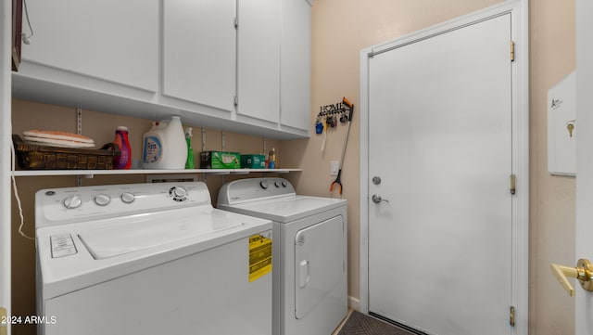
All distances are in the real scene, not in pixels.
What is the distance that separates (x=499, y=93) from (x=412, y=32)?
2.57 feet

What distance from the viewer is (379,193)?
1.96m

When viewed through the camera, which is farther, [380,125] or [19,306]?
[380,125]

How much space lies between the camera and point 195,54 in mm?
1341

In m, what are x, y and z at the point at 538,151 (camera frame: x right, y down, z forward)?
(1.43, -0.09, 1.38)

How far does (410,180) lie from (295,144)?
1.17m

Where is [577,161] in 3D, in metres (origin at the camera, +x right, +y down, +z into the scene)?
(0.69, -0.02, 0.57)

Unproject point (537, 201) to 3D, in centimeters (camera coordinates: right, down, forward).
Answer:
(144, 20, 139)

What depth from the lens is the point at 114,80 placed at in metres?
1.06

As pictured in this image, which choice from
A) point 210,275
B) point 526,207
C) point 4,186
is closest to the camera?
point 4,186

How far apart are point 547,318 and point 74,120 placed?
291 centimetres

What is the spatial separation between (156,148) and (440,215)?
1979mm

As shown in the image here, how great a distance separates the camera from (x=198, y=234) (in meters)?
0.98

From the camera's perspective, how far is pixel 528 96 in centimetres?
140

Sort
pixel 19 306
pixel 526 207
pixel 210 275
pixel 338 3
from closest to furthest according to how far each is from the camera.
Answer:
pixel 210 275 → pixel 19 306 → pixel 526 207 → pixel 338 3

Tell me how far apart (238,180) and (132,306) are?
1189mm

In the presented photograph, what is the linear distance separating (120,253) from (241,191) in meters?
1.09

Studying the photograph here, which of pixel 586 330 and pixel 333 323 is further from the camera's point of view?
pixel 333 323

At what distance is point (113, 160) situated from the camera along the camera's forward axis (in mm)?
1253

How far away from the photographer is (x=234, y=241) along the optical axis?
1.04 m

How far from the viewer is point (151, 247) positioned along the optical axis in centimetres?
83

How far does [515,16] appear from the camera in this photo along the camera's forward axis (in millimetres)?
1435

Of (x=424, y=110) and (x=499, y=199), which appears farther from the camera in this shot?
(x=424, y=110)
